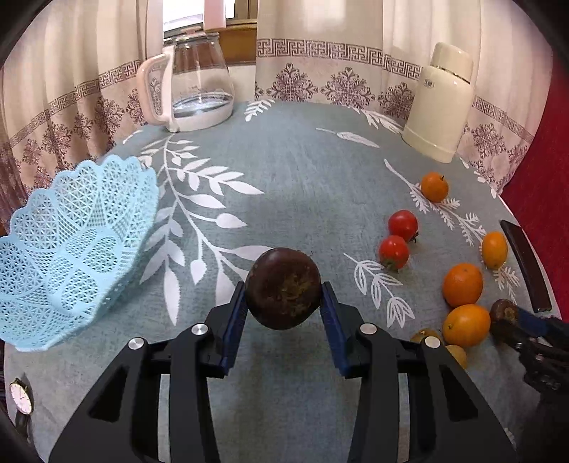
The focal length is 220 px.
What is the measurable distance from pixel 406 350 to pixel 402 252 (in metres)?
0.10

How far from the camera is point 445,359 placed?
0.05 metres

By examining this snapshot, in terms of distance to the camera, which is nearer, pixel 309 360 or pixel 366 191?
pixel 309 360

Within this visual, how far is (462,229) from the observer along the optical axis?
0.20 meters

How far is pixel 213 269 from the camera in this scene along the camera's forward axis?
0.519ft

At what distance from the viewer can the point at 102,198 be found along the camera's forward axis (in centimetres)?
17.7

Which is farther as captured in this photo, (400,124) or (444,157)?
(400,124)

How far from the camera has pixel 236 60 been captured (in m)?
0.44

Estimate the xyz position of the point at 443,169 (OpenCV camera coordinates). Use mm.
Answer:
(292, -116, 306)

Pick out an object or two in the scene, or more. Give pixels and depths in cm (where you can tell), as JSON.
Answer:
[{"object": "blue lattice basket", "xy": [71, 246]}, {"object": "round dark fruit", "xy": [283, 289], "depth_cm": 10.1}, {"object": "bench", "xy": [285, 171], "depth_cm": 25.0}]

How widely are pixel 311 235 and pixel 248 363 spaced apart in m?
0.11

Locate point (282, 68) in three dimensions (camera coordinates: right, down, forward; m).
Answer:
(0.001, -0.408, 0.428)

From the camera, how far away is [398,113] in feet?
1.70

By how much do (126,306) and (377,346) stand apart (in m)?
0.17

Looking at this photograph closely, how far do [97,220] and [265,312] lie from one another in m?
0.21

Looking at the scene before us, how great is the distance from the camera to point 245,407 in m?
0.09

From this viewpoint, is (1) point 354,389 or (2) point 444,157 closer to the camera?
(1) point 354,389

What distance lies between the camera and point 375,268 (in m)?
0.17
